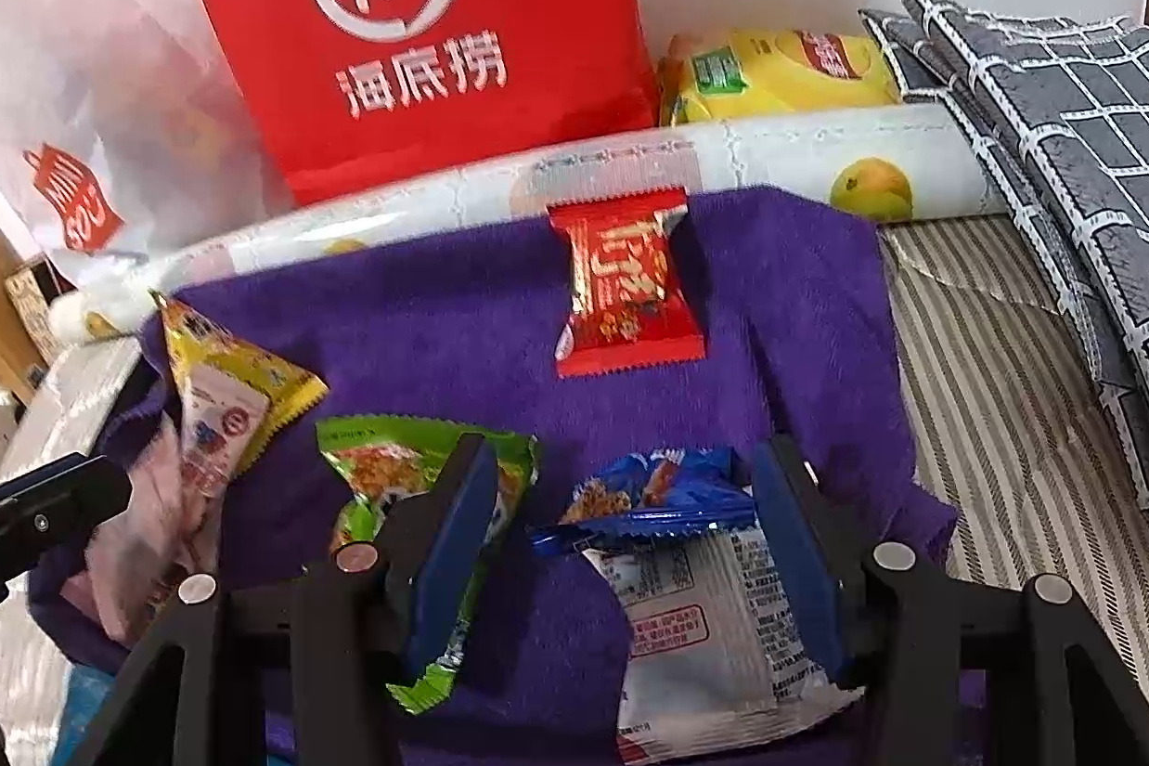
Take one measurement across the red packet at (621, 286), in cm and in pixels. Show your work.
True size ≈ 6.7 cm
Edges: (611, 199), (632, 367)
Size in pixels = √((632 - 611)² + (367 - 199)²) = 169 px
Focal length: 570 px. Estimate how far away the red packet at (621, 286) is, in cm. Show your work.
Distance from the camera = focal length × true size / size in pixels = 570 × 6.7 / 169 = 22.6 cm
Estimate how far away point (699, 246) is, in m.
0.227
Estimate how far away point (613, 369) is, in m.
0.211
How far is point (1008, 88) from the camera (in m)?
0.183
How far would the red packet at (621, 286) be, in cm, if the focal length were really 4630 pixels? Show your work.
Distance from the camera = focal length × true size / size in pixels = 4630 × 6.7 / 169 = 183.6 cm
